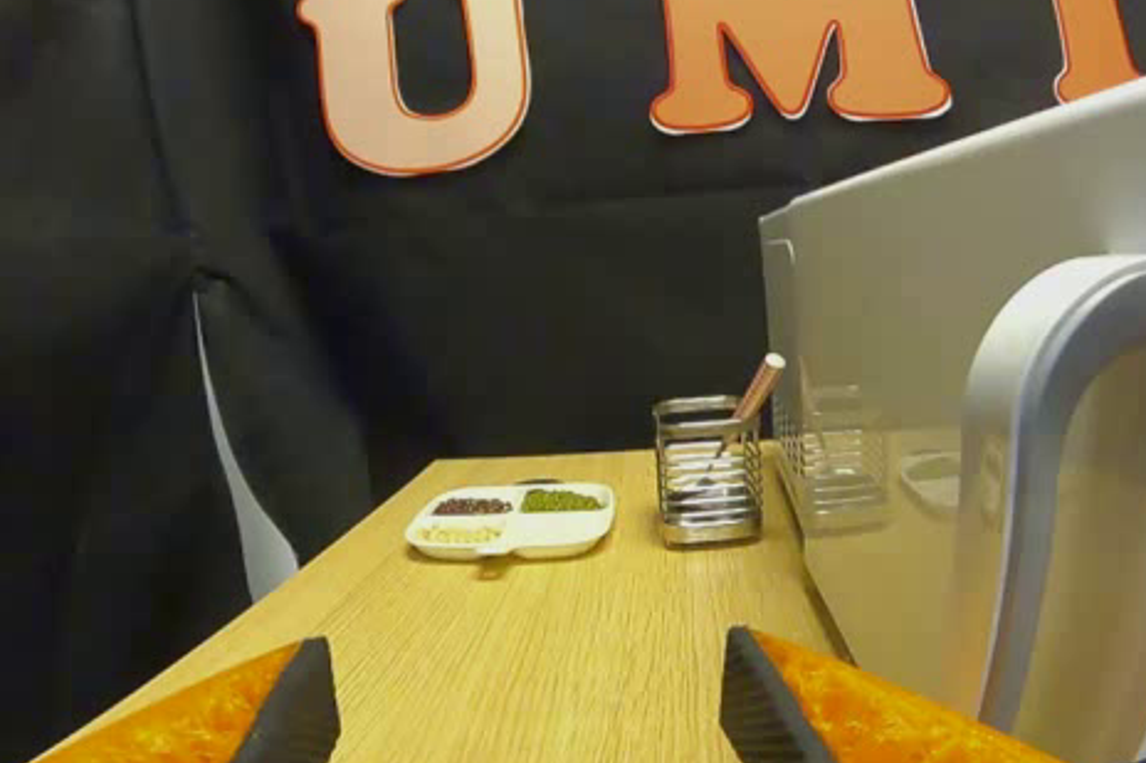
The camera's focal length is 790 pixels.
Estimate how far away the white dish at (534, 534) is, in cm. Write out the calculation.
True size ≈ 16.0 cm
Edge pixels: (408, 524), (613, 517)
Size in pixels = √((613 - 408)² + (524 - 517)²) = 205 px
Distance = focal length · true size / size in pixels = 790 · 16.0 / 205 = 61.7 cm
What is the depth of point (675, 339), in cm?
89.2
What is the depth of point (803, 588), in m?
0.420
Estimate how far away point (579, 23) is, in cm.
84.1
